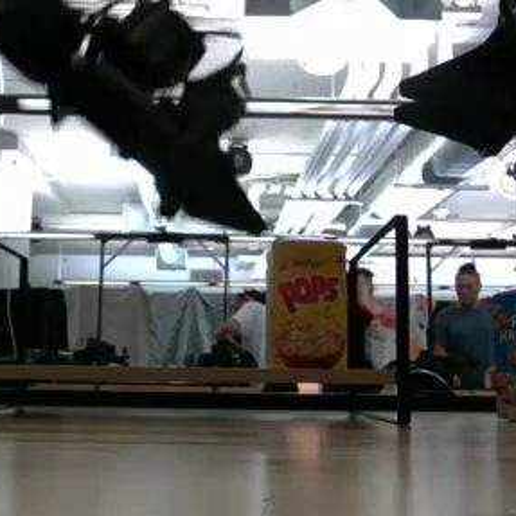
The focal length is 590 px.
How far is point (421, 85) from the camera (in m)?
0.426
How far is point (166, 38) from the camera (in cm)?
52.4
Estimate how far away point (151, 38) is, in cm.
51.8
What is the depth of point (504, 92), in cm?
39.5
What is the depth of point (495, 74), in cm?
40.9
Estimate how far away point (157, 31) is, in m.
0.521
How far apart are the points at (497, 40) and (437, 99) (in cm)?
5.0
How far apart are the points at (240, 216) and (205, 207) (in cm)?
3.2
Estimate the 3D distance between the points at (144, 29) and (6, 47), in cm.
12.0
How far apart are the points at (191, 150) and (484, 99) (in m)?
0.207
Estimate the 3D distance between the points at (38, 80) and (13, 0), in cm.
6.5
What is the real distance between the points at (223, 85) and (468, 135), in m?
0.210
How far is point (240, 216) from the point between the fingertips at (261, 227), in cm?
2.7
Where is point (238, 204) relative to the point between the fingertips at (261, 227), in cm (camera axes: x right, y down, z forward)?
-2.3, -1.8, -1.7
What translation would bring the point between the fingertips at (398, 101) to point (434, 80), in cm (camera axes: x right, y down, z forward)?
1.3, -0.1, -3.8
